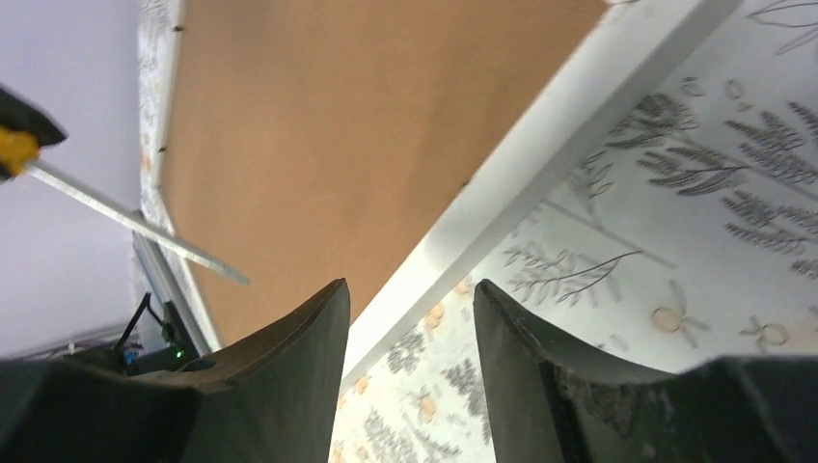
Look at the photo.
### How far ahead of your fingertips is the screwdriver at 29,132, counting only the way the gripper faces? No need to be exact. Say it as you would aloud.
five centimetres

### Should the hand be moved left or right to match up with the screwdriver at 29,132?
left

